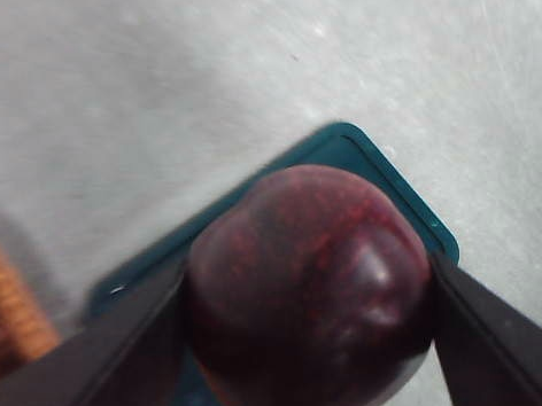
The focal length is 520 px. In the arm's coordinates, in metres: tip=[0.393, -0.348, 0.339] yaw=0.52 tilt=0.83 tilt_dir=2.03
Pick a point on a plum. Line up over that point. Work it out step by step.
Plum: pixel (309, 299)
Where the gripper would land: (316, 270)
Gap right in the image ≈ -0.003 m
Gap up in the image ≈ -0.011 m
Image right, in the arm's axes = (cos(yaw), sin(yaw)) = (cos(0.52), sin(0.52)) = (0.868, 0.497)
Image up, in the arm's axes = (-sin(yaw), cos(yaw)) = (-0.497, 0.868)
Move = gap right × image right + gap up × image up = -0.003 × (0.868, 0.497) + (-0.011) × (-0.497, 0.868) = (0.003, -0.011) m
Target = tip + move = (0.393, -0.348) + (0.003, -0.011) = (0.396, -0.359) m
Distance to move = √(0.003² + (-0.011)²) = 0.011 m
Lined up already (within 0.02 m)? 0.011 < 0.02, so yes
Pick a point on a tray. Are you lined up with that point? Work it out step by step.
Tray: pixel (395, 177)
Where the gripper would land: (316, 270)
Gap right in the image ≈ 0.092 m
Gap up in the image ≈ 0.152 m
Image right, in the arm's axes = (cos(yaw), sin(yaw)) = (cos(0.52), sin(0.52)) = (0.868, 0.497)
Image up, in the arm's axes = (-sin(yaw), cos(yaw)) = (-0.497, 0.868)
Move = gap right × image right + gap up × image up = 0.092 × (0.868, 0.497) + 0.152 × (-0.497, 0.868) = (0.004, 0.178) m
Target = tip + move = (0.393, -0.348) + (0.004, 0.178) = (0.397, -0.170) m
Distance to move = √(0.004² + 0.178²) = 0.178 m
Lined up (within 0.02 m)? 0.178 ≥ 0.02, so no
